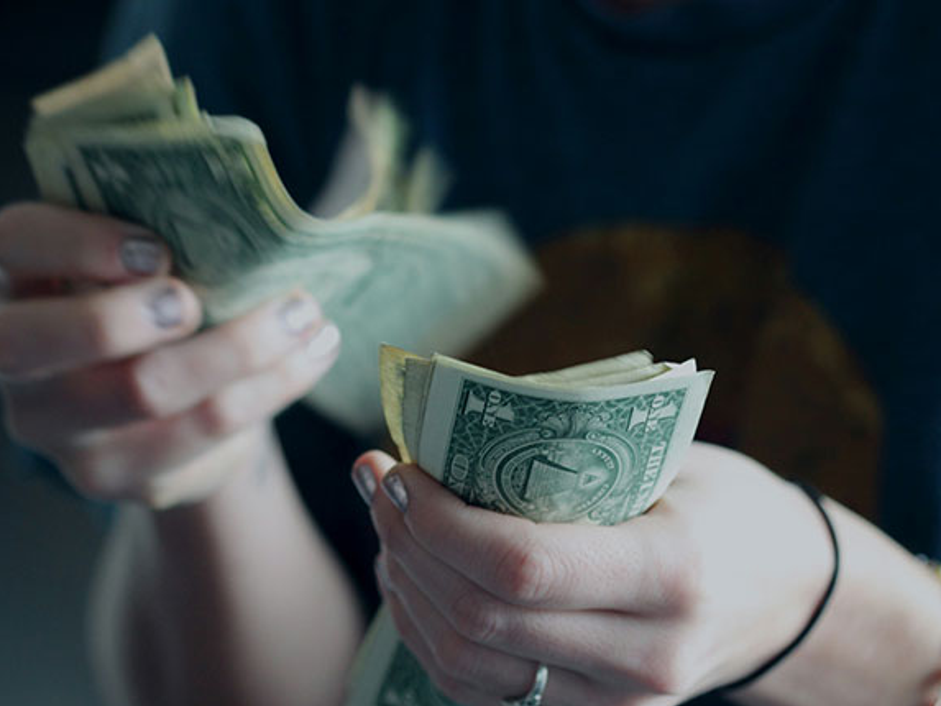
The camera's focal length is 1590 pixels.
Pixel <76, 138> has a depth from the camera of 15.8 inches.
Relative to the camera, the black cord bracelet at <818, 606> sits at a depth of 16.4 inches.
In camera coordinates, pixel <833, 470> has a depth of 18.7 inches.
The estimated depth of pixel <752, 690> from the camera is 17.0 inches.
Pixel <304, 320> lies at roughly 17.5 inches from the camera.
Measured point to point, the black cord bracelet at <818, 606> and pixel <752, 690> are 1.3 inches apart.
